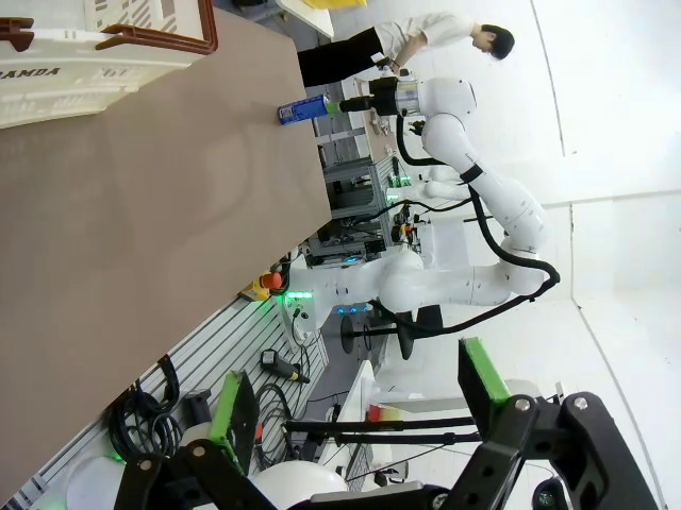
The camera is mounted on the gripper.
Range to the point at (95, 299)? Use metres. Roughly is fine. 0.40 metres
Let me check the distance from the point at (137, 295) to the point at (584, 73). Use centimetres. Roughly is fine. 483 centimetres
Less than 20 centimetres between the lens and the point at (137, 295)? No
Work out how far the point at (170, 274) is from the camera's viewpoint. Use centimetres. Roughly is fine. 54 centimetres
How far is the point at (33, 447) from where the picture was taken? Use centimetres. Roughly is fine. 28 centimetres
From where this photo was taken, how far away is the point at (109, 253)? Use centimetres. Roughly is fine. 43 centimetres
